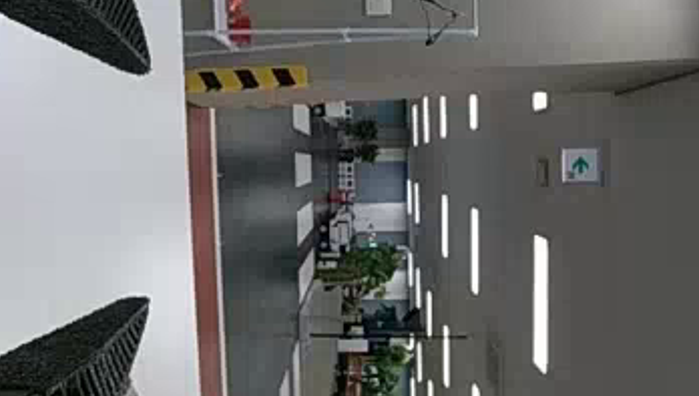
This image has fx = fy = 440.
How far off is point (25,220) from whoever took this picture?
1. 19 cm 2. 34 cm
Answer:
2
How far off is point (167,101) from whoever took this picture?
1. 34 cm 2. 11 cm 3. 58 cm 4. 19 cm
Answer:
3
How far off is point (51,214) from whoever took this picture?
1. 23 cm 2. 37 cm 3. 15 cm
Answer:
2
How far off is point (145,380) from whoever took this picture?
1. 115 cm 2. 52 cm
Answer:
2
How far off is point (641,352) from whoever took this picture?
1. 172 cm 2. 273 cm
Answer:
2
